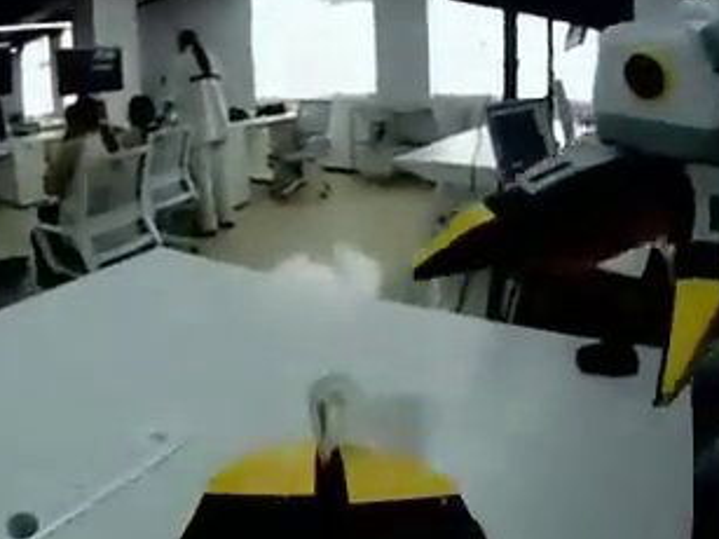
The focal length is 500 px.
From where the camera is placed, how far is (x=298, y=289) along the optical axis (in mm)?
971

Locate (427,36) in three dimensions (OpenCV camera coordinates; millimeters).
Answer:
(710, -2310, 4546)

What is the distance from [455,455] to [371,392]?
160 mm

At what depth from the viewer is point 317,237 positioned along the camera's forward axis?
363.6 cm

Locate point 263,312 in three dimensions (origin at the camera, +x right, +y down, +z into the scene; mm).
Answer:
(-173, 80, 886)

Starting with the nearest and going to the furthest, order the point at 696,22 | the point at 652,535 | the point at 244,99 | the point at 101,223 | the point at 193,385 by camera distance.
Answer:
the point at 696,22
the point at 652,535
the point at 193,385
the point at 101,223
the point at 244,99

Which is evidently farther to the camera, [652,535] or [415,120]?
[415,120]

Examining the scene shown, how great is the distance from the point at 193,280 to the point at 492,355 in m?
0.639

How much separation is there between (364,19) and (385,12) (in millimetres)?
248

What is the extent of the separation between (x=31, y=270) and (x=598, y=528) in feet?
12.195

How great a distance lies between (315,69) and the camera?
5.157m

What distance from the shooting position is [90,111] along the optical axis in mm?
2174

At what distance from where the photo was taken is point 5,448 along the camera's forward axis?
49.3 centimetres

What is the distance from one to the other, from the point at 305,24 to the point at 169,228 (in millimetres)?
2866

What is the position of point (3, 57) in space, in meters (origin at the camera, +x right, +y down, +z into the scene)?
(-2.390, -1.360, 2.466)

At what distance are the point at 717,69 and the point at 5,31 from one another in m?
7.320

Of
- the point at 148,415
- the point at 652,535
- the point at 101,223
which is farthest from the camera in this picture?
the point at 101,223

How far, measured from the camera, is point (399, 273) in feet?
9.827

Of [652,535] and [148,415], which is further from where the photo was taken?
[148,415]

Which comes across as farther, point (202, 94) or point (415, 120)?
point (415, 120)

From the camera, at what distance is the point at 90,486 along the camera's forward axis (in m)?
0.466

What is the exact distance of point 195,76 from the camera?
336.7cm

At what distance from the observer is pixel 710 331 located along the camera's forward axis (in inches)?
5.43
